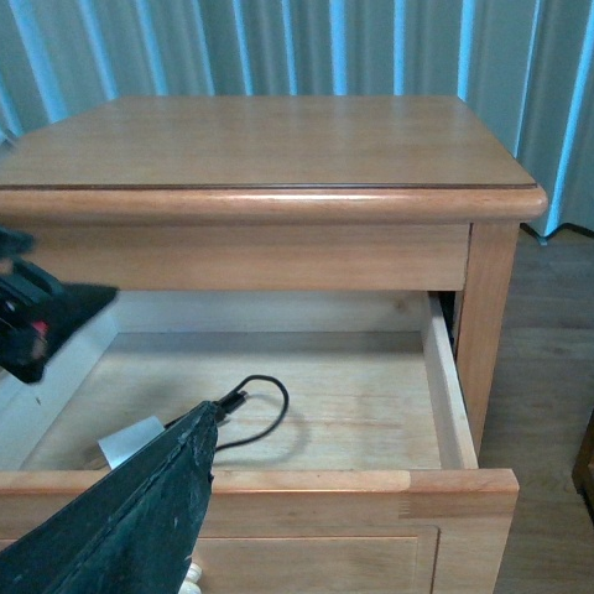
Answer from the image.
For the fingertips to be even with the drawer at (366, 495), the arm must advance 93 mm.
The side offset from the fingertips to the drawer at (366, 495) works out to 10 mm to the left.
